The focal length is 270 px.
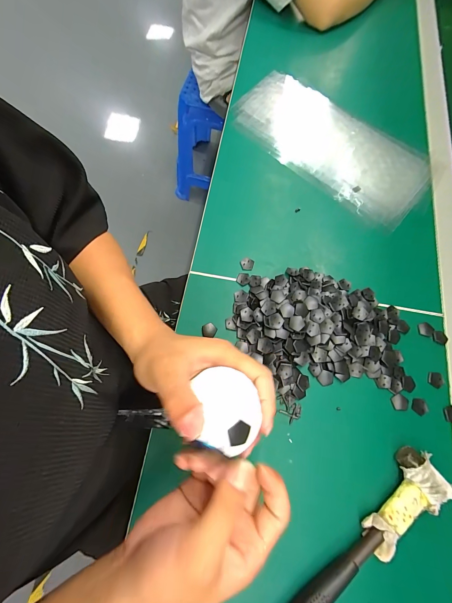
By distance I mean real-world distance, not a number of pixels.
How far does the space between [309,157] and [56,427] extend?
47.6cm

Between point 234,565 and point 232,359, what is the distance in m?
0.13

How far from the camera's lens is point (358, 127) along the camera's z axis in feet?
1.48

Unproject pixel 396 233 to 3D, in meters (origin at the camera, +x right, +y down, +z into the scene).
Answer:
(0.255, -0.102, 0.403)

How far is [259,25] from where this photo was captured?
0.55m

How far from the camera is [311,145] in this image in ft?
1.44

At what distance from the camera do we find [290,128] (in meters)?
0.45

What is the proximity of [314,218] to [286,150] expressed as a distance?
132 mm

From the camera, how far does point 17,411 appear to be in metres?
0.16

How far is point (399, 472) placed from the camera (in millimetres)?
300

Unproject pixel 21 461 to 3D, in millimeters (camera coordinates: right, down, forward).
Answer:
(-126, 98, 166)

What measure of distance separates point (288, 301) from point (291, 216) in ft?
0.48

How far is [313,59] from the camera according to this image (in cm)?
53.2

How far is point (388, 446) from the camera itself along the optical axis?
0.31m

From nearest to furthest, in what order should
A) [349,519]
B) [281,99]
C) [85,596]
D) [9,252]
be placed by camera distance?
[9,252] < [85,596] < [349,519] < [281,99]

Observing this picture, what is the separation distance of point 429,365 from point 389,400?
7.1 cm

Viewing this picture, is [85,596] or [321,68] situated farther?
[321,68]

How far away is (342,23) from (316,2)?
0.214 ft

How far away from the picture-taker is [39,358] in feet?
0.58

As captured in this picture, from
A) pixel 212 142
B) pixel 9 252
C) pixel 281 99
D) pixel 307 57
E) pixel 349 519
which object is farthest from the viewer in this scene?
pixel 212 142

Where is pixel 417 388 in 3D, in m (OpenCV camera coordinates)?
(0.235, 0.107, 0.331)

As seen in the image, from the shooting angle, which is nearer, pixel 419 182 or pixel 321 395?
pixel 321 395

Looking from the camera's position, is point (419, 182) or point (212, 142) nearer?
point (419, 182)
